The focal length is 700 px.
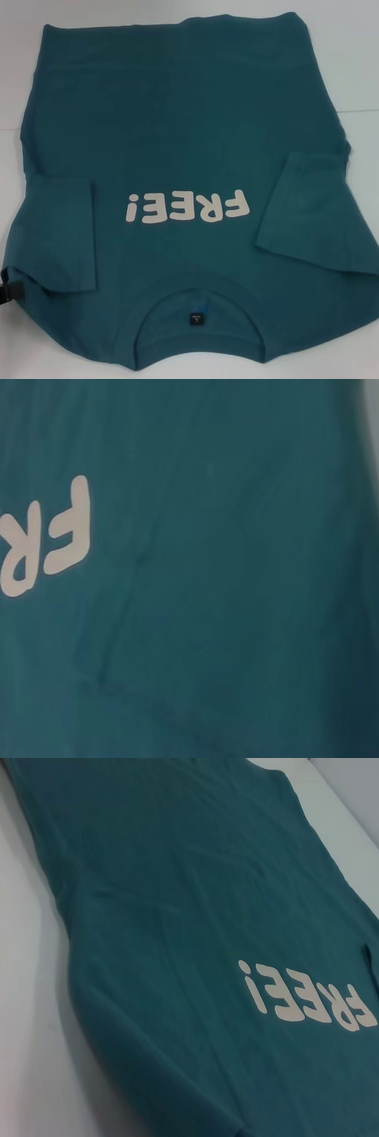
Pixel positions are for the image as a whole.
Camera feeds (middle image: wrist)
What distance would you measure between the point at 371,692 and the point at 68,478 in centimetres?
20.4

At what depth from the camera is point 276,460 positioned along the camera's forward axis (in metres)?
0.280

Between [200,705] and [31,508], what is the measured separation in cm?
16.3

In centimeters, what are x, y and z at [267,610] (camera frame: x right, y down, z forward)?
(3.0, 1.6, 26.5)

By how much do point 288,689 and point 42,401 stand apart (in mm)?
234

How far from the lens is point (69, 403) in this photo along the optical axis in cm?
38.1

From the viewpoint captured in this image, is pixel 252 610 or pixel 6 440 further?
pixel 6 440

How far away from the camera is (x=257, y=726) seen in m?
0.254

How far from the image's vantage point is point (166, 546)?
0.308 metres

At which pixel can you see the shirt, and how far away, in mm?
(196, 639), 285 mm

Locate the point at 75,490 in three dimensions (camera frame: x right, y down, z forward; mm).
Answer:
(-58, -40, 360)

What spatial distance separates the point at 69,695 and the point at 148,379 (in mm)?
156

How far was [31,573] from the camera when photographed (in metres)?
0.367

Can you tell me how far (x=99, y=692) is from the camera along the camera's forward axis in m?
0.313

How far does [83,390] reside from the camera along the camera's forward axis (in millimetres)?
376

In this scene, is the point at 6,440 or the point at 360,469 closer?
the point at 360,469

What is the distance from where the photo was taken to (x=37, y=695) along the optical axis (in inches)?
13.37

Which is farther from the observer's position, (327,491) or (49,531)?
(49,531)
